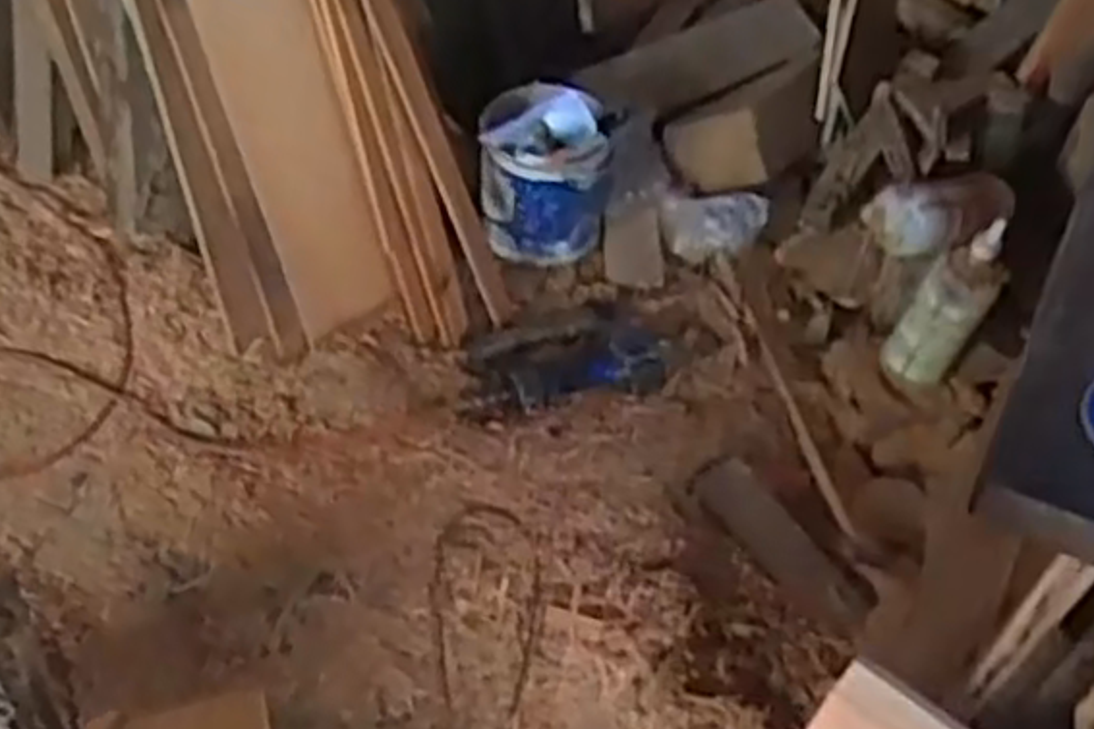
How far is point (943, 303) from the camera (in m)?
1.44
